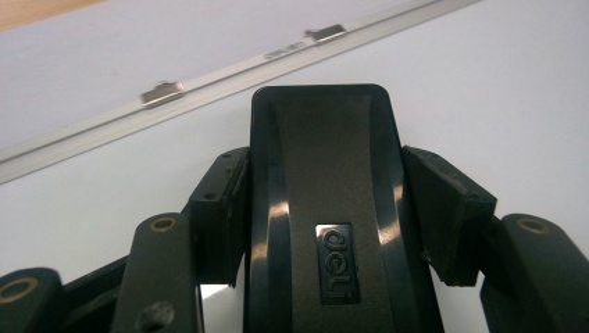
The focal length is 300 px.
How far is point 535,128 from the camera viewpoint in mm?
138

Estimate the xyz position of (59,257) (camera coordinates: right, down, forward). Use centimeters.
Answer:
(-8.9, 3.4, 11.2)

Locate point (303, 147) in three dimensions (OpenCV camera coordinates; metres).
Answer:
(0.003, -0.006, 0.091)

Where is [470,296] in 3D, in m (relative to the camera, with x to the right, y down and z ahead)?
(0.058, 0.043, 0.098)

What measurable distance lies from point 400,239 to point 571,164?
107mm

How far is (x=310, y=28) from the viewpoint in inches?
7.17

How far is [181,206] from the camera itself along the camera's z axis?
0.12m

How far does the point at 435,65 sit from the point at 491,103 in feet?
0.11

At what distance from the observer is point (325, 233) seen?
0.256ft

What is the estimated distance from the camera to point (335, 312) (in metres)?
0.07

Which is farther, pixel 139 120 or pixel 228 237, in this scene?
pixel 139 120

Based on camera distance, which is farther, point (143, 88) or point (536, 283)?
point (143, 88)

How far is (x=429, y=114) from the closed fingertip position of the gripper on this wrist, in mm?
67

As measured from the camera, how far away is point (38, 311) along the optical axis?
48 millimetres

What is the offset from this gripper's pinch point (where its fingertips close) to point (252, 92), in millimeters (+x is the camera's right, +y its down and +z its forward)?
(-31, -38, 36)

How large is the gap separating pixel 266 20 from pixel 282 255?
6.32 inches

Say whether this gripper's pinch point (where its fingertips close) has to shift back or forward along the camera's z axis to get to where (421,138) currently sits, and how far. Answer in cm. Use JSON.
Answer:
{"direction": "forward", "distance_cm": 2.4}

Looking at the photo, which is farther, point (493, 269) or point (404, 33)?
point (404, 33)

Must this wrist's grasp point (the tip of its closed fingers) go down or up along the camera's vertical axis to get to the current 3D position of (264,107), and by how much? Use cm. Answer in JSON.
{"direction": "up", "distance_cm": 2.1}

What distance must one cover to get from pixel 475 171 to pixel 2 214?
0.20 metres

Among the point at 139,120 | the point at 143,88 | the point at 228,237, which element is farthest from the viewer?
the point at 143,88

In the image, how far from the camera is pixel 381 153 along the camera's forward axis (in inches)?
3.55

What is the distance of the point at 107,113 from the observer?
13.8cm

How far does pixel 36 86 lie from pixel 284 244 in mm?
178

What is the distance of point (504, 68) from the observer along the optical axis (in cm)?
15.6

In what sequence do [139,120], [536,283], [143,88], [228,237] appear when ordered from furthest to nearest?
[143,88], [139,120], [228,237], [536,283]

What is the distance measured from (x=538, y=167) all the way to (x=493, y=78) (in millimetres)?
52
